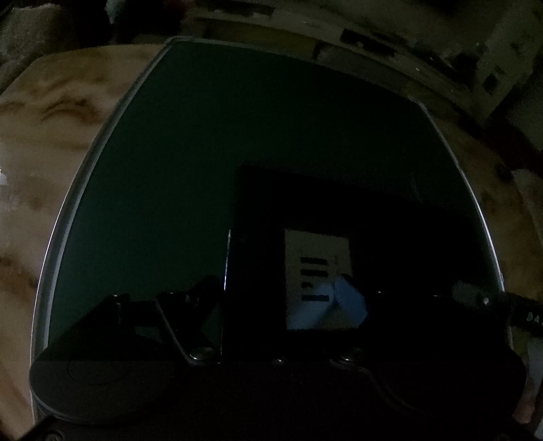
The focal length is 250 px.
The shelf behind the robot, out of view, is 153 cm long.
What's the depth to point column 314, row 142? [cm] about 28.4 cm
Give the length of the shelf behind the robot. 153 cm
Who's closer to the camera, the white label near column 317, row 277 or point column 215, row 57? the white label near column 317, row 277
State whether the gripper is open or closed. It looks open.
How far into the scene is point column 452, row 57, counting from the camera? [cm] about 144.9 cm
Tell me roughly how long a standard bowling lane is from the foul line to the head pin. A standard bowling lane is about 18.3 metres (60 feet) from the foul line to the head pin.
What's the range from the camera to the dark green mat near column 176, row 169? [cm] about 21.5 cm
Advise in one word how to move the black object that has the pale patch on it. Carefully
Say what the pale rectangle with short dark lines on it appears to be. It appears to be a white label on a black object.
